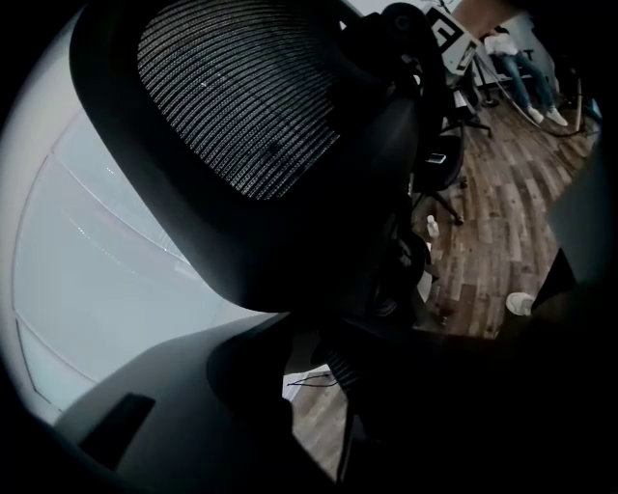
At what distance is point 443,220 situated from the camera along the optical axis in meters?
0.91
